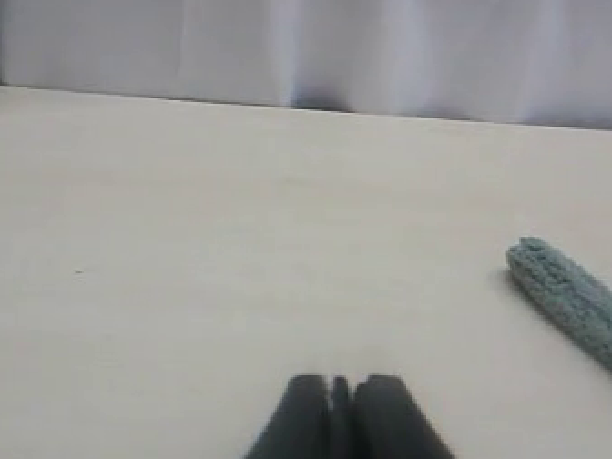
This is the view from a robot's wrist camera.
Find the pale beige table. Give the pixel, then the depth in centimetres.
Answer:
x=110, y=266, 48 cm
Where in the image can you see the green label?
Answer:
Not in frame
